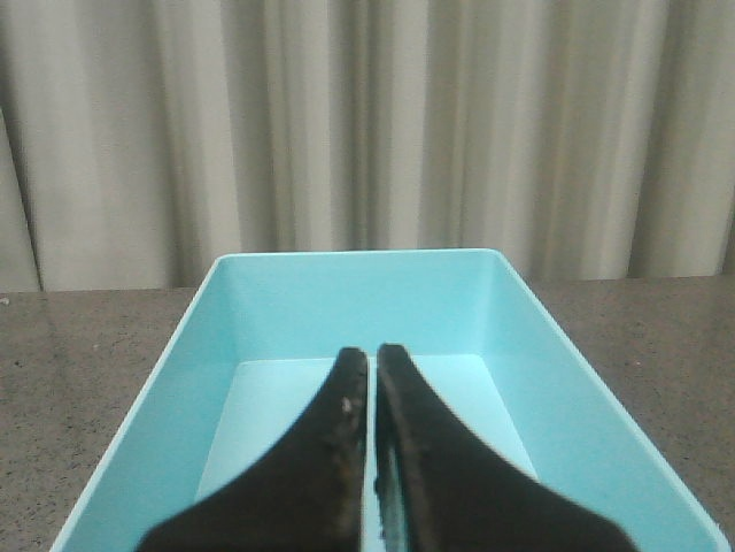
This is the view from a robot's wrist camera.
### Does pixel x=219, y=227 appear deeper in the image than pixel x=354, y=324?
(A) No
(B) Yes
B

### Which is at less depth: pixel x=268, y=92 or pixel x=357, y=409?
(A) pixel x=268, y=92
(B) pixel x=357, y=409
B

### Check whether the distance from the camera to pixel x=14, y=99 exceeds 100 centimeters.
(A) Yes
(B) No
B

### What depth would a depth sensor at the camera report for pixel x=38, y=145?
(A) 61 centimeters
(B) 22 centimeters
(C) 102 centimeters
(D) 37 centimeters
A

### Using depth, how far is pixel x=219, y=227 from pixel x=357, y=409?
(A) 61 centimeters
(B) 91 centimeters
A

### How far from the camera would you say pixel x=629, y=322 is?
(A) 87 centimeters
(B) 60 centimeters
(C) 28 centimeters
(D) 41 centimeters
B

